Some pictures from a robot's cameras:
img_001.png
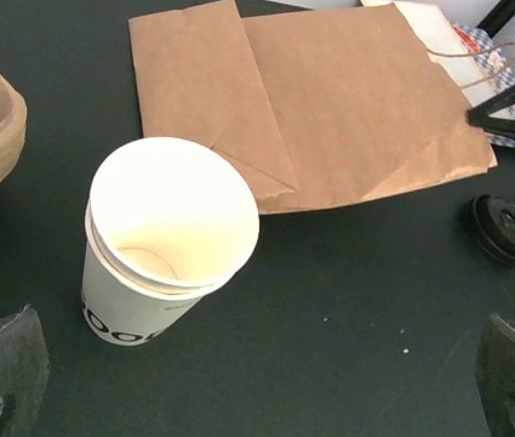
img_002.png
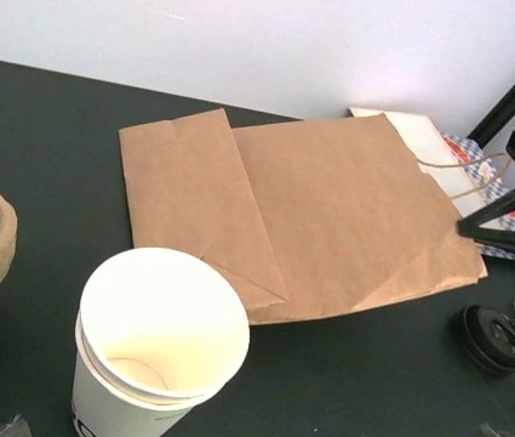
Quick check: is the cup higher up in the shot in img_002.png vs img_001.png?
no

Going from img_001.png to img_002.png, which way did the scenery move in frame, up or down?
down

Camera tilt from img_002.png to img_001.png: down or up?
down

